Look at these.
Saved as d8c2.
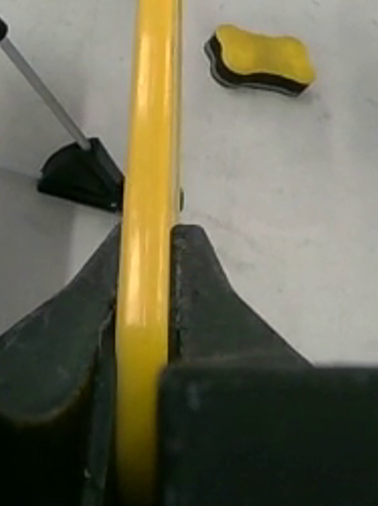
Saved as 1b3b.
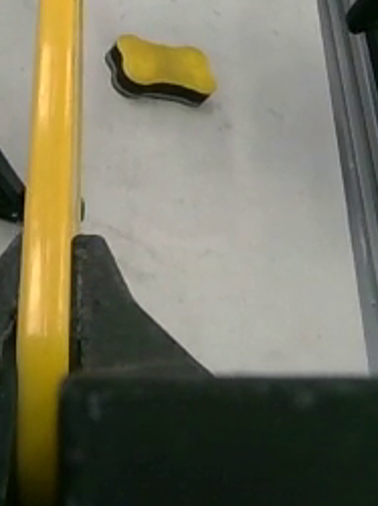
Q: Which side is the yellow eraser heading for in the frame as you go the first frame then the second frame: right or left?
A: left
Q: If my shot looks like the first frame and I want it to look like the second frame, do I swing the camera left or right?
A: right
